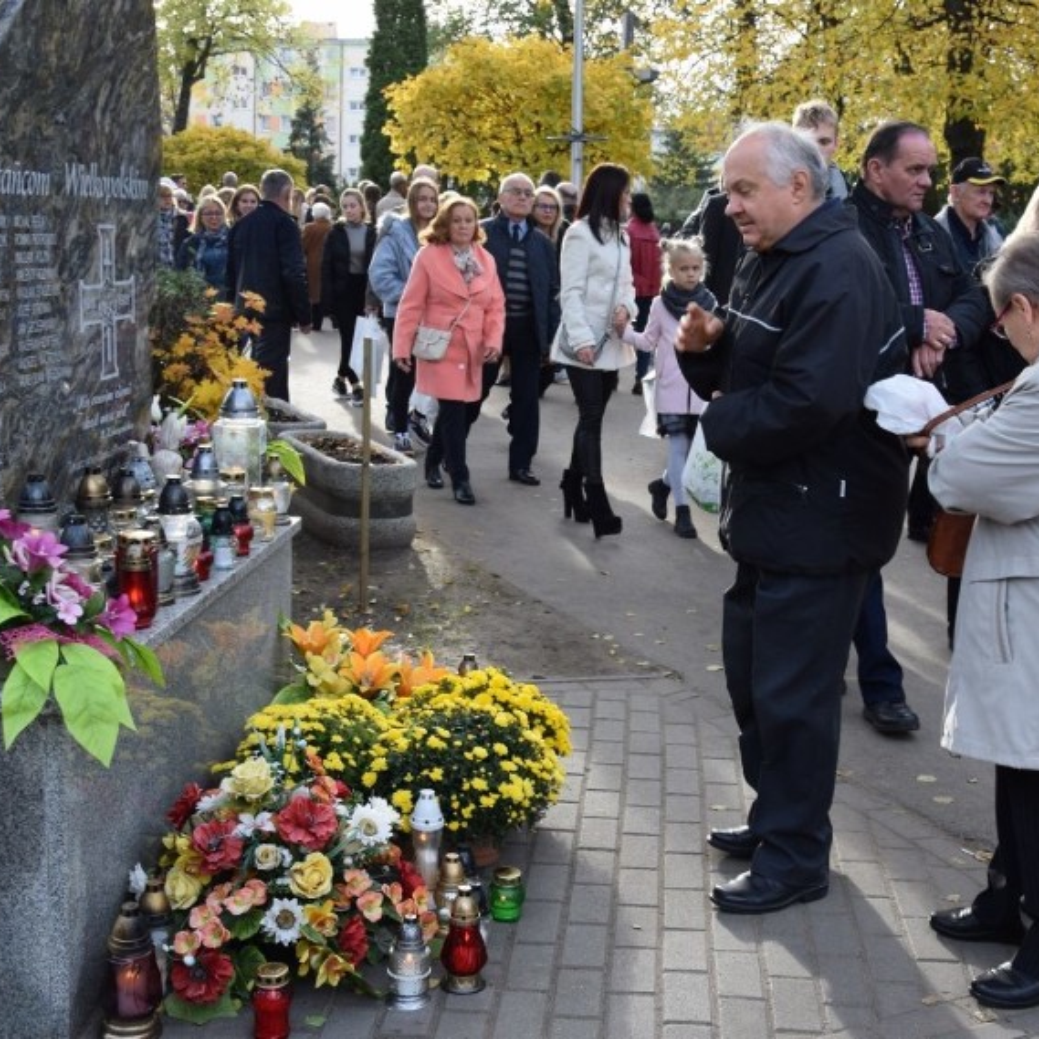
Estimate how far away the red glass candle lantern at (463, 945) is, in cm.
407.4
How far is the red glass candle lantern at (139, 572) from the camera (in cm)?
403.1
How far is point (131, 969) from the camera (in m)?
3.738
